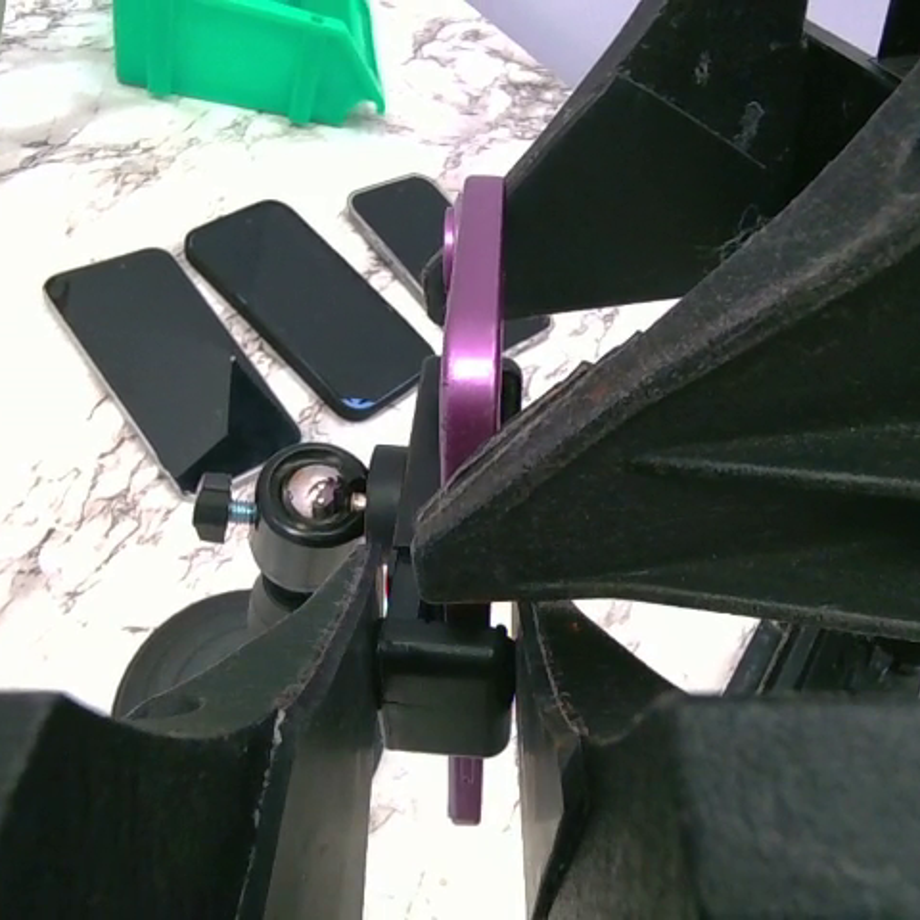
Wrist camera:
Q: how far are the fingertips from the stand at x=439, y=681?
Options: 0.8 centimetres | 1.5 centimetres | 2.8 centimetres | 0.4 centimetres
2.8 centimetres
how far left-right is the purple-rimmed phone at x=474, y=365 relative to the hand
0.6 centimetres to the right
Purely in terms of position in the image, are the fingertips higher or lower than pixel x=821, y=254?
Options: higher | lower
lower
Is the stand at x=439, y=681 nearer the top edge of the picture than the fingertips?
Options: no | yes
no
